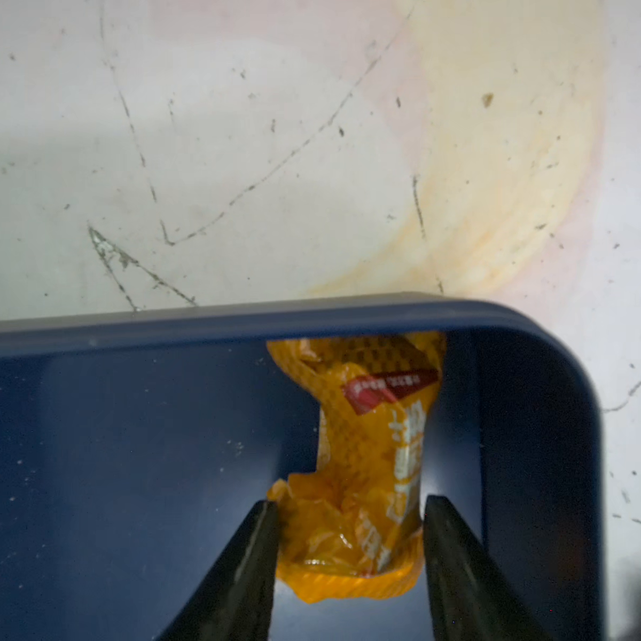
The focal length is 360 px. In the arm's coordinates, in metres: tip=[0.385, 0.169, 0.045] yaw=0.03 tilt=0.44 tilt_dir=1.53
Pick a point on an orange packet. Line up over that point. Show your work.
Orange packet: at (361, 471)
Going straight down, the gripper lands at: (348, 510)
Offset right in the picture ≈ 0.003 m
Offset up in the picture ≈ 0.010 m
Picture right, in the arm's axes = (cos(yaw), sin(yaw)) = (cos(0.03), sin(0.03)) = (1.000, 0.030)
Picture up, in the arm's axes = (-sin(yaw), cos(yaw)) = (-0.030, 1.000)
Move = offset right · picture right + offset up · picture up = 0.003 · (1.000, 0.030) + 0.010 · (-0.030, 1.000) = (0.003, 0.010) m
Goal = tip + move = (0.385, 0.169) + (0.003, 0.010) = (0.388, 0.179) m
Length of the move = √(0.003² + 0.010²) = 0.010 m
Lined up to begin with (within 0.02 m)? 0.010 < 0.02, so yes
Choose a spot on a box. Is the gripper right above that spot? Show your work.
Box: at (89, 444)
Going straight down, the gripper lands at: (348, 510)
Offset right in the picture ≈ -0.084 m
Offset up in the picture ≈ 0.011 m
Picture right, in the arm's axes = (cos(yaw), sin(yaw)) = (cos(0.03), sin(0.03)) = (1.000, 0.030)
Picture up, in the arm's axes = (-sin(yaw), cos(yaw)) = (-0.030, 1.000)
Move = offset right · picture right + offset up · picture up = -0.084 · (1.000, 0.030) + 0.011 · (-0.030, 1.000) = (-0.084, 0.008) m
Goal = tip + move = (0.385, 0.169) + (-0.084, 0.008) = (0.301, 0.177) m
Length of the move = √((-0.084)² + 0.008²) = 0.084 m
Lined up (within 0.02 m)? 0.084 ≥ 0.02, so no
